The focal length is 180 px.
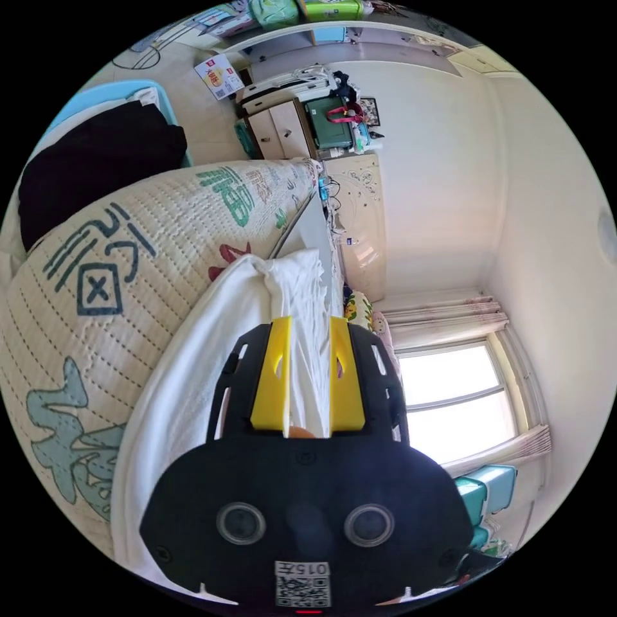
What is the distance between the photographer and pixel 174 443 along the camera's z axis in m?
0.065

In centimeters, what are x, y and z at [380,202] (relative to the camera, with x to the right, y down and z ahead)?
(69.8, -111.3, 152.4)

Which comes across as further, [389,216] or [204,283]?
[389,216]

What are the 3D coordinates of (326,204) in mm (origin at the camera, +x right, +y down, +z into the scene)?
(109, -788, 1158)

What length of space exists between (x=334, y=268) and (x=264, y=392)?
50.83 inches

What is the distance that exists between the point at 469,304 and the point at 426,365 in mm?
1047

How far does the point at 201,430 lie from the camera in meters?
0.085

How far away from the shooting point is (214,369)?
0.369 feet

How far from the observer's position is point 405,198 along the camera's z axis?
145.9cm

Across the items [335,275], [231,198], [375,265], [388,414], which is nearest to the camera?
[388,414]

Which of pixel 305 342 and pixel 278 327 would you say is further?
pixel 305 342

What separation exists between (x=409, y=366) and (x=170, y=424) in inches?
91.89

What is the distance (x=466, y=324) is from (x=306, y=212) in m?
2.293

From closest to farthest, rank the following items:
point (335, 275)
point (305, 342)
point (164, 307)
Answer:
point (164, 307)
point (305, 342)
point (335, 275)

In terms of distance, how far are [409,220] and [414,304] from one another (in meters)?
1.061

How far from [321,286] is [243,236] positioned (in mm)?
315

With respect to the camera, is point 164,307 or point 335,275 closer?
point 164,307

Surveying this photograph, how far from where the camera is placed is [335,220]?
53.13 inches

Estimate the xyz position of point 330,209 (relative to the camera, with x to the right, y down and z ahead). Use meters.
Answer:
(0.142, -0.778, 1.212)

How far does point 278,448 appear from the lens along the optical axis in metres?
0.047

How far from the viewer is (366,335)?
0.101 meters

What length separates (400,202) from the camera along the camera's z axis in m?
1.495

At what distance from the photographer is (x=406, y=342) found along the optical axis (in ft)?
6.147
